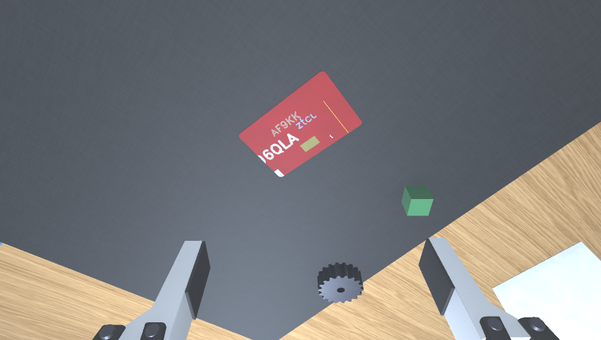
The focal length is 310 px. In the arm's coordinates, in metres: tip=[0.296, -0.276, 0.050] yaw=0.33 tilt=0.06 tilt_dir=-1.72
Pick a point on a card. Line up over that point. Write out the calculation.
Card: at (301, 125)
Spot straight below the gripper: (310, 136)
Gap right in the image ≈ -0.007 m
Gap up in the image ≈ 0.010 m
Image right, in the arm's axes = (cos(yaw), sin(yaw)) = (cos(0.33), sin(0.33)) = (0.946, 0.324)
Image up, in the arm's axes = (-sin(yaw), cos(yaw)) = (-0.324, 0.946)
Move = gap right × image right + gap up × image up = -0.007 × (0.946, 0.324) + 0.010 × (-0.324, 0.946) = (-0.010, 0.007) m
Target = tip + move = (0.296, -0.276) + (-0.010, 0.007) = (0.286, -0.269) m
Distance to move = √((-0.010)² + 0.007²) = 0.012 m
Lined up before the move (within 0.02 m)? 0.012 < 0.02, so yes
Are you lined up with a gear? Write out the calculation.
Gear: at (339, 282)
Spot straight below the gripper: (310, 136)
Gap right in the image ≈ 0.037 m
Gap up in the image ≈ -0.168 m
Image right, in the arm's axes = (cos(yaw), sin(yaw)) = (cos(0.33), sin(0.33)) = (0.946, 0.324)
Image up, in the arm's axes = (-sin(yaw), cos(yaw)) = (-0.324, 0.946)
Move = gap right × image right + gap up × image up = 0.037 × (0.946, 0.324) + (-0.168) × (-0.324, 0.946) = (0.089, -0.147) m
Target = tip + move = (0.296, -0.276) + (0.089, -0.147) = (0.385, -0.423) m
Distance to move = √(0.089² + (-0.147)²) = 0.172 m
Lined up (within 0.02 m)? 0.172 ≥ 0.02, so no
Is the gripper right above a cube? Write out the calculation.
Cube: at (417, 200)
Spot straight below the gripper: (310, 136)
Gap right in the image ≈ 0.093 m
Gap up in the image ≈ -0.052 m
Image right, in the arm's axes = (cos(yaw), sin(yaw)) = (cos(0.33), sin(0.33)) = (0.946, 0.324)
Image up, in the arm's axes = (-sin(yaw), cos(yaw)) = (-0.324, 0.946)
Move = gap right × image right + gap up × image up = 0.093 × (0.946, 0.324) + (-0.052) × (-0.324, 0.946) = (0.105, -0.019) m
Target = tip + move = (0.296, -0.276) + (0.105, -0.019) = (0.401, -0.295) m
Distance to move = √(0.105² + (-0.019)²) = 0.107 m
Lined up (within 0.02 m)? 0.107 ≥ 0.02, so no
